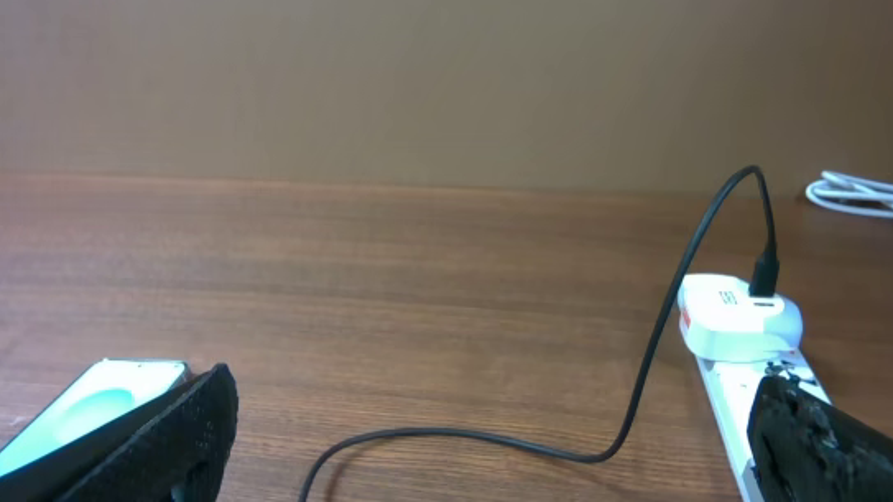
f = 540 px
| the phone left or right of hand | left |
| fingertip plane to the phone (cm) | 18.7 |
